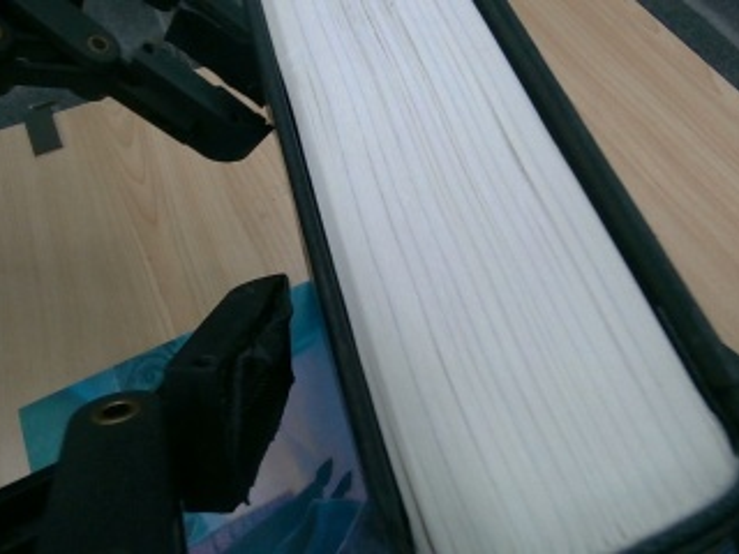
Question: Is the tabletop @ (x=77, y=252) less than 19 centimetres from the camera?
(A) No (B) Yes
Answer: A

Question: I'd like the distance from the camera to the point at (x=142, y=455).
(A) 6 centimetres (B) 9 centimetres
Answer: A

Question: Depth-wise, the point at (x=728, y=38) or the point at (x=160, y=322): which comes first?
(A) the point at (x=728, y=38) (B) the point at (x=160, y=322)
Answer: B

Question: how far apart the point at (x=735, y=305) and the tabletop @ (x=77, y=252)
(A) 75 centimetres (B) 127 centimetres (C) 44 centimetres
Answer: C

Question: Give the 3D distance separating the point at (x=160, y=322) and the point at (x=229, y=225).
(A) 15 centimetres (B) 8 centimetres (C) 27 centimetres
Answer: B

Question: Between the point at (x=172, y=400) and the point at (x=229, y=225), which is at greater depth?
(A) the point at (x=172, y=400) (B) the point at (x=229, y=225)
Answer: B

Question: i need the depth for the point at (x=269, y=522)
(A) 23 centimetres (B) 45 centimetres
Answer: A

